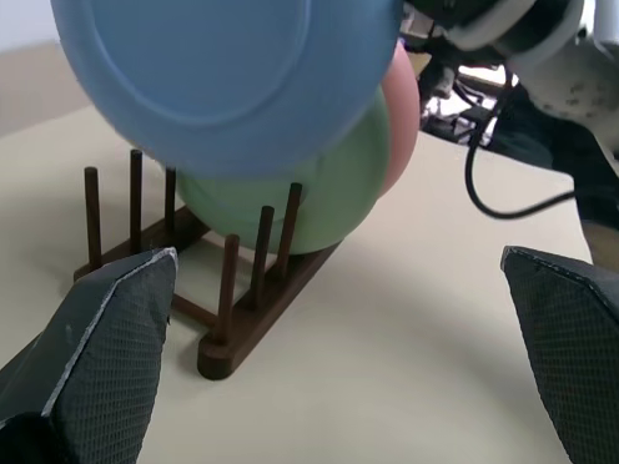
distance from the green plate at [307, 188] to the spot at pixel [377, 44] (centimeters)? A rough figure will do. Tell me briefly. About 13 centimeters apart.
Estimate how far from the lens the green plate at [307, 188] is. Give it in centimeters. A rough figure will do. Tell me briefly. Its depth is about 33 centimeters.
From the camera, how far is the pink plate at [402, 126] (centimeters)? A rough figure will do. Tell me briefly. The depth is 34 centimeters.
depth from camera for the spot at pixel [322, 0]
Give it in centimeters. A rough figure will do. Tell me briefly. 20 centimeters or so.
Give the depth of the spot at pixel [155, 281] relative to the camera. Give it in centimeters. A rough figure will do. Tell me briefly. That's 9 centimeters.
What's the camera's distance to the spot at pixel [370, 24] (centimeters)? A rough figure will do. Tell me briefly. Approximately 21 centimeters.
Is the spot at pixel [273, 195] at less than 50 centimeters from the camera? Return a boolean. true
